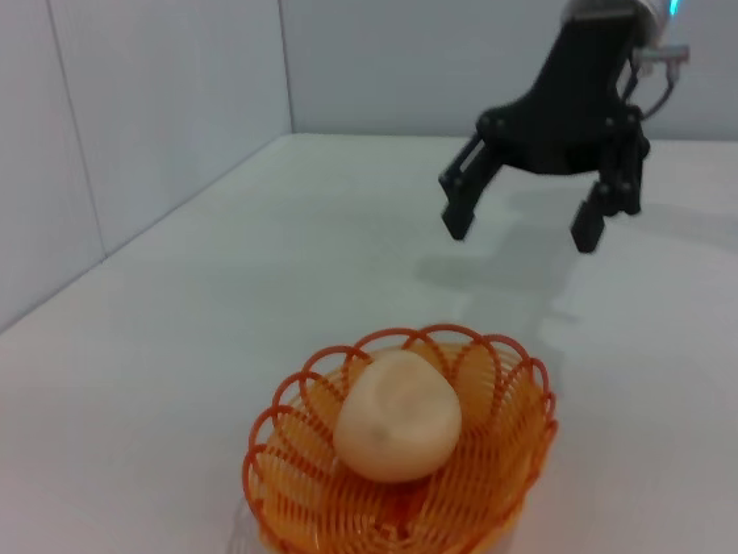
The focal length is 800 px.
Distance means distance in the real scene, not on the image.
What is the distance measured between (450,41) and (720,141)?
310 mm

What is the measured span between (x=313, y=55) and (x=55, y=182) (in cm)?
42.9

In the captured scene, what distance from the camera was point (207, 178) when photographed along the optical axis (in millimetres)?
815

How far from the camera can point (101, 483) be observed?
0.407 metres

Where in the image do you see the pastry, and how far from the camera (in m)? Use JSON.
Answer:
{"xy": [399, 416], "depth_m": 0.372}

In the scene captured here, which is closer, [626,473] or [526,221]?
[626,473]

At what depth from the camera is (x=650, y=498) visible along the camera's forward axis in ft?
1.252

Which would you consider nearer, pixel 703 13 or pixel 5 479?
pixel 5 479

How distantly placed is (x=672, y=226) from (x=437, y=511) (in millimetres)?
410

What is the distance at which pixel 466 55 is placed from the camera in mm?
903

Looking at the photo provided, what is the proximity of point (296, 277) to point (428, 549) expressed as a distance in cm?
31.5

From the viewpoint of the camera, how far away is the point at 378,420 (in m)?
0.369

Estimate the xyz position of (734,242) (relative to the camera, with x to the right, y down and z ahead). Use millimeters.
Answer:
(284, -26, 640)

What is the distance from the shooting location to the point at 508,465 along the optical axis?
14.48 inches

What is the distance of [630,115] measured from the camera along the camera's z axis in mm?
423

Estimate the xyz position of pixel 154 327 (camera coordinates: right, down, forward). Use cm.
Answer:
(-15.0, 3.5, 55.6)

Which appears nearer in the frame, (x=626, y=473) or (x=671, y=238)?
(x=626, y=473)

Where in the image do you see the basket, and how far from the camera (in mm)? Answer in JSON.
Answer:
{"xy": [313, 498], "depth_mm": 362}

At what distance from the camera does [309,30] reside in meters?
0.939
